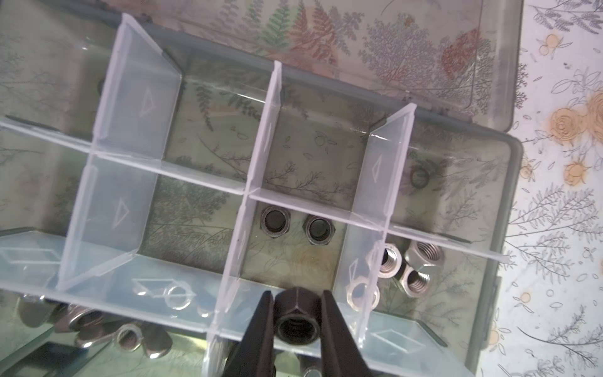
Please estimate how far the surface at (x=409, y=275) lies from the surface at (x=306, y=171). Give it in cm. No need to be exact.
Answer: 11 centimeters
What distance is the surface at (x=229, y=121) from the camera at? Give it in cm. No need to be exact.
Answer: 16 centimeters
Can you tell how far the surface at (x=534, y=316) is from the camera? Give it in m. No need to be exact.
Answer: 0.18 meters
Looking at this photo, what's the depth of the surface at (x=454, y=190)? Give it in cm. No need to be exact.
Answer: 16 centimeters
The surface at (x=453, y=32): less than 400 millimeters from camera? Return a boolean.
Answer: true
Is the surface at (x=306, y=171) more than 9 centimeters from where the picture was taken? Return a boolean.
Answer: true
